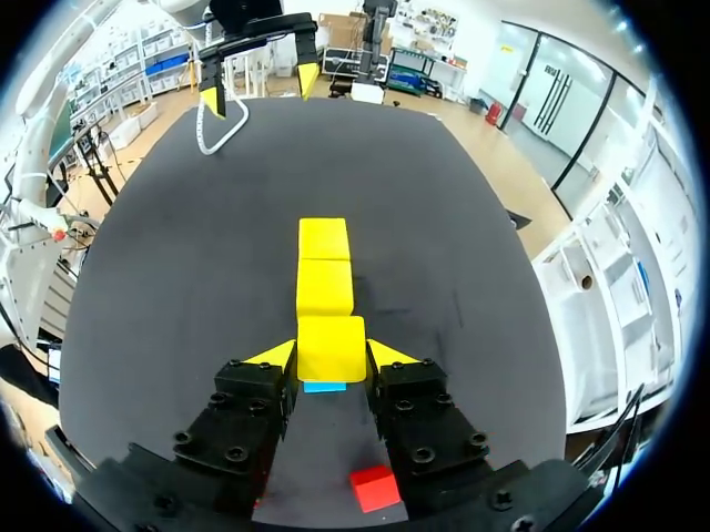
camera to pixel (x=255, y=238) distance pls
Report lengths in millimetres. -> Its depth is about 241 millimetres.
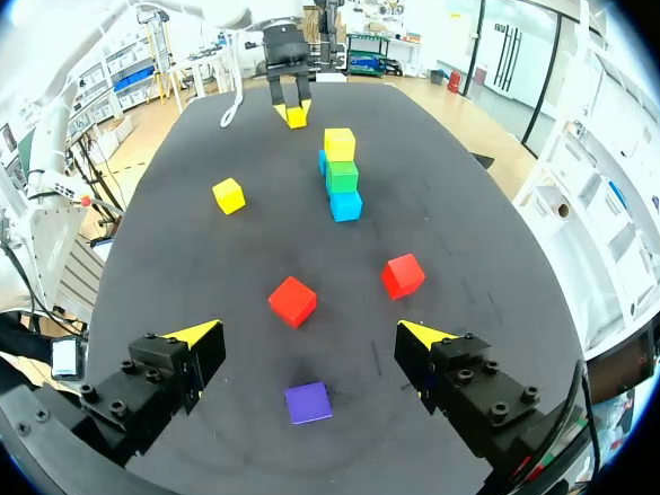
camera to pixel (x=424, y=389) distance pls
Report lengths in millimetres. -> Its depth is about 76 millimetres.
